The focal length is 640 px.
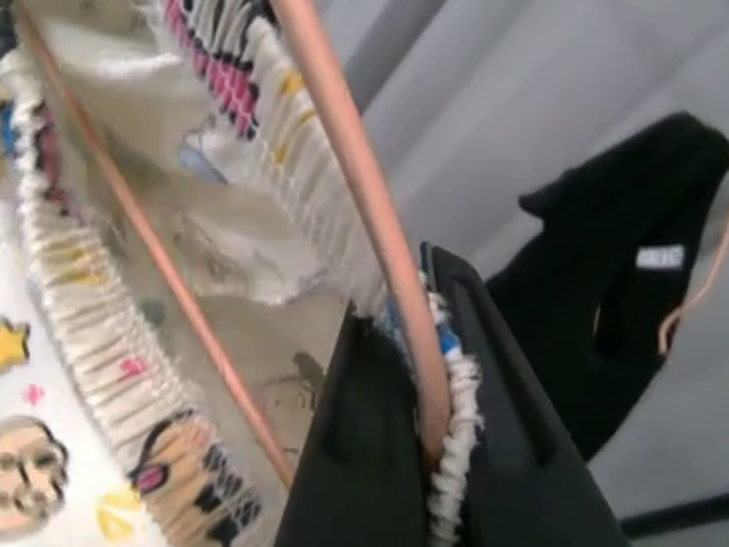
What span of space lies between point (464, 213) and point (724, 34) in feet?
1.630

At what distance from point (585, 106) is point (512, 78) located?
5.47 inches

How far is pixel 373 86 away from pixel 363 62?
0.049 metres

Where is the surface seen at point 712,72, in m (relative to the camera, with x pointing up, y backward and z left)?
(0.250, -0.800, -0.432)

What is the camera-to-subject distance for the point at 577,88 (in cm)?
94.7

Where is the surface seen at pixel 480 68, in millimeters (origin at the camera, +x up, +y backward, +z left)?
(341, -1074, -193)

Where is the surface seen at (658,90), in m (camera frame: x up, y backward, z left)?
(0.244, -0.859, -0.392)

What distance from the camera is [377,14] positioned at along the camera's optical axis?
3.873 ft

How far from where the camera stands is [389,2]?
3.779 ft

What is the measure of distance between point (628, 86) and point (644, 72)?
0.028 m

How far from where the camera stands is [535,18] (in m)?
0.965

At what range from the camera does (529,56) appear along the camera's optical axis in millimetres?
993

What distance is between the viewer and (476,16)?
1044 mm

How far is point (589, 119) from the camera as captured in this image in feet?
3.101

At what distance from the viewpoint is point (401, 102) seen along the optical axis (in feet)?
4.041

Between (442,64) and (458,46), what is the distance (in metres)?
0.048

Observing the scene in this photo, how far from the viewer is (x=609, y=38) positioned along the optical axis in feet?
2.913
